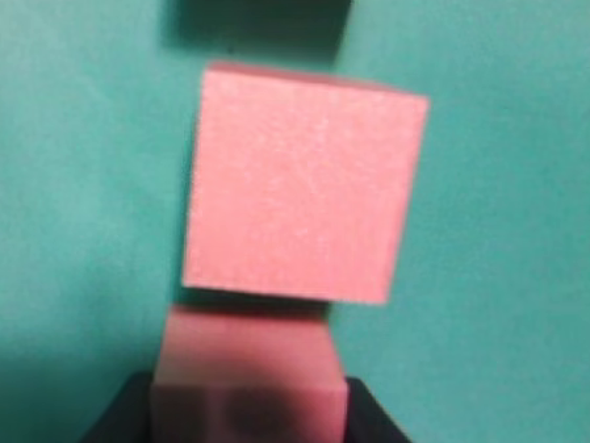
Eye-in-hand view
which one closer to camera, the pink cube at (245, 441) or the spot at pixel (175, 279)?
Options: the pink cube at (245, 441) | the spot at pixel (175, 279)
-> the pink cube at (245, 441)
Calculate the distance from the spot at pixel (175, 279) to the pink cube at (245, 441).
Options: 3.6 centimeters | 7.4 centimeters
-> 3.6 centimeters
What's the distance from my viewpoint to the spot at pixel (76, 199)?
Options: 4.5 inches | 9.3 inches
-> 4.5 inches
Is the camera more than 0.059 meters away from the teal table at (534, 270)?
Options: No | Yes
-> Yes
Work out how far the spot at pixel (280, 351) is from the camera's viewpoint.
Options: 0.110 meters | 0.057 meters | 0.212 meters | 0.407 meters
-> 0.110 meters
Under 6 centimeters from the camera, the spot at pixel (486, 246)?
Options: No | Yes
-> No
